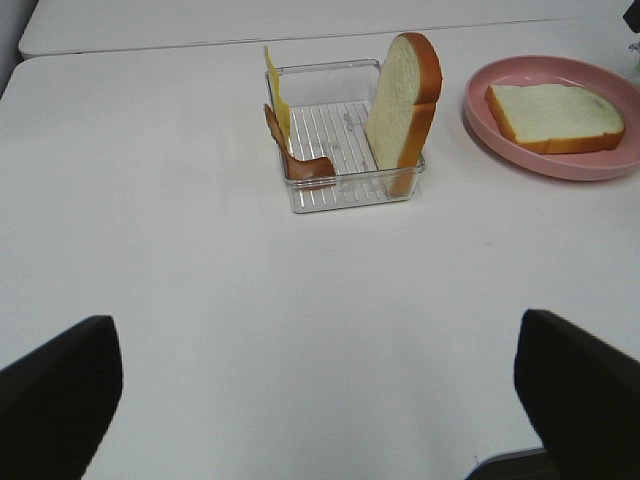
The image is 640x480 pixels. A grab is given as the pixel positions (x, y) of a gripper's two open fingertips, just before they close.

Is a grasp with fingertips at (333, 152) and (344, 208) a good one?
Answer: Yes

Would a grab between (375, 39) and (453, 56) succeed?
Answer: No

